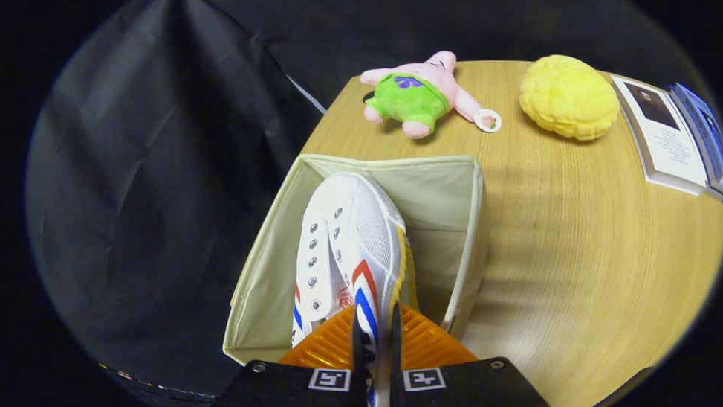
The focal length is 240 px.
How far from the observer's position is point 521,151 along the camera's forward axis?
31.9 cm

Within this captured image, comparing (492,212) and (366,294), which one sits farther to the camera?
(492,212)

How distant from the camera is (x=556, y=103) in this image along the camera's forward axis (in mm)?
229

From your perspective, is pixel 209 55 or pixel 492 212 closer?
pixel 492 212

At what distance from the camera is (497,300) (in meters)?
0.25

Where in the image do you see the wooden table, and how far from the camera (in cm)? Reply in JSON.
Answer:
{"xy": [579, 261], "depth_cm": 20.6}

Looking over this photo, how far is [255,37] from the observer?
728 mm

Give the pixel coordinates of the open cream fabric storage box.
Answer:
[464, 225]

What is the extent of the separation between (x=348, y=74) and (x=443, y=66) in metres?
0.58

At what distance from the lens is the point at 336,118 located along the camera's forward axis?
633mm

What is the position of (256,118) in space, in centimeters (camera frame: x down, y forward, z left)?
(-40.4, 90.1, 44.4)

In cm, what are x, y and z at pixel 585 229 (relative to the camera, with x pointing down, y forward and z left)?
(3.9, 21.5, -29.1)

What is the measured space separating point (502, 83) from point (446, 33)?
299 mm

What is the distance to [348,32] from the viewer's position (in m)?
0.66

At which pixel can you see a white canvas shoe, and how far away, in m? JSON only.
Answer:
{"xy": [349, 247], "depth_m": 0.146}

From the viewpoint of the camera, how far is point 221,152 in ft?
2.67

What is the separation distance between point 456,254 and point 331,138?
45.7 centimetres

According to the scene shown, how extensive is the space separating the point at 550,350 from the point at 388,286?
0.864 feet

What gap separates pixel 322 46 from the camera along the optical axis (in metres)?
0.76

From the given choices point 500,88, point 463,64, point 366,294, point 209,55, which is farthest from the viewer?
point 209,55

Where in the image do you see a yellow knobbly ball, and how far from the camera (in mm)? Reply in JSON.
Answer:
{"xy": [568, 97], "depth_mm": 210}
